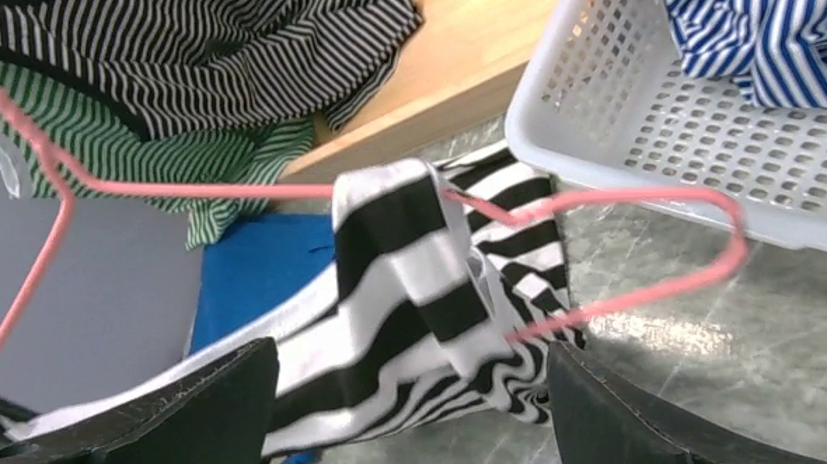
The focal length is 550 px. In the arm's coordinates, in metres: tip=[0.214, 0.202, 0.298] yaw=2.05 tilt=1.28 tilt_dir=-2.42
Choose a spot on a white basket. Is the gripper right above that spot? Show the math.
White basket: at (606, 115)
Going straight down, the gripper lands at: (692, 421)
Gap right in the picture ≈ -0.023 m
Gap up in the picture ≈ 0.228 m
Picture right, in the arm's axes = (cos(yaw), sin(yaw)) = (cos(2.05), sin(2.05)) = (-0.461, 0.887)
Picture up, in the arm's axes = (-sin(yaw), cos(yaw)) = (-0.887, -0.461)
Move = gap right × picture right + gap up × picture up = -0.023 × (-0.461, 0.887) + 0.228 × (-0.887, -0.461) = (-0.192, -0.126) m
Goal = tip + move = (0.214, 0.202) + (-0.192, -0.126) = (0.022, 0.076) m
Distance to move = √((-0.192)² + (-0.126)²) = 0.230 m
Lined up (within 0.02 m)? 0.230 ≥ 0.02, so no
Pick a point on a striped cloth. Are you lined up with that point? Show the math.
Striped cloth: at (768, 20)
Going straight down, the gripper lands at: (692, 421)
Gap right in the picture ≈ 0.092 m
Gap up in the picture ≈ 0.214 m
Picture right, in the arm's axes = (cos(yaw), sin(yaw)) = (cos(2.05), sin(2.05)) = (-0.461, 0.887)
Picture up, in the arm's axes = (-sin(yaw), cos(yaw)) = (-0.887, -0.461)
Move = gap right × picture right + gap up × picture up = 0.092 × (-0.461, 0.887) + 0.214 × (-0.887, -0.461) = (-0.232, -0.017) m
Goal = tip + move = (0.214, 0.202) + (-0.232, -0.017) = (-0.018, 0.185) m
Distance to move = √((-0.232)² + (-0.017)²) = 0.233 m
Lined up (within 0.02 m)? 0.233 ≥ 0.02, so no
